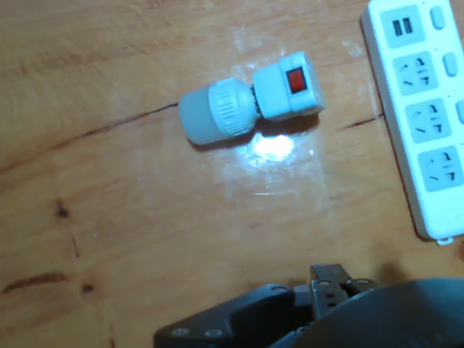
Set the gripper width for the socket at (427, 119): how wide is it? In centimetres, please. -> I'd estimate 3.1 centimetres.
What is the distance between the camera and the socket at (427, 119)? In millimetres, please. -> The camera is 374 millimetres from the socket at (427, 119).
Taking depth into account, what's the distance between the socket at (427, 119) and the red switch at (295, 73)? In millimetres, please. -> They're about 127 millimetres apart.
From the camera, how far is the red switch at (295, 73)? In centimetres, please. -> I'd estimate 33.3 centimetres.
